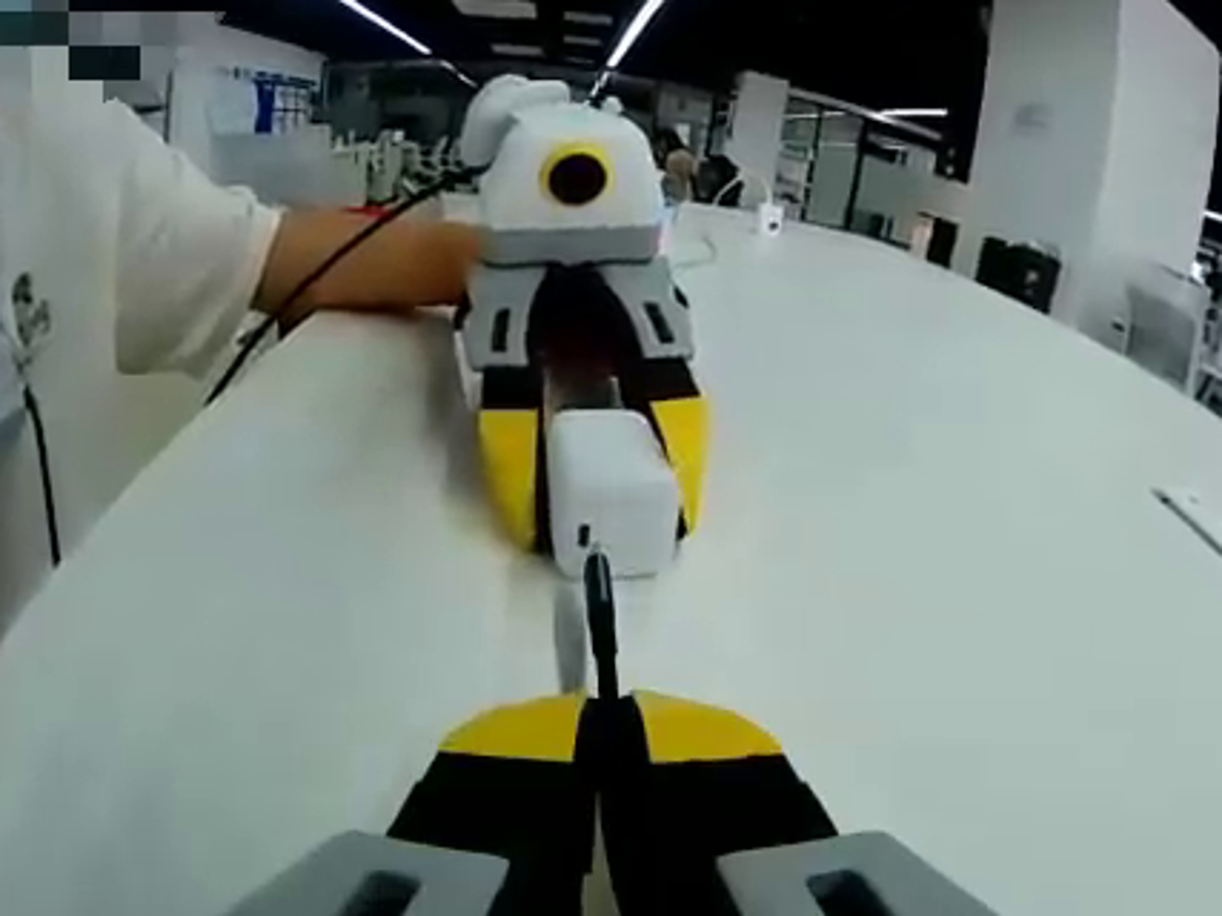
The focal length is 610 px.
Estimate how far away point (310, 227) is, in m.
0.376
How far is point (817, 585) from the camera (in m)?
0.192
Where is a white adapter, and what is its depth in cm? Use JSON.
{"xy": [608, 496], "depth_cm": 17.2}
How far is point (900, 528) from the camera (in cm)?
23.2
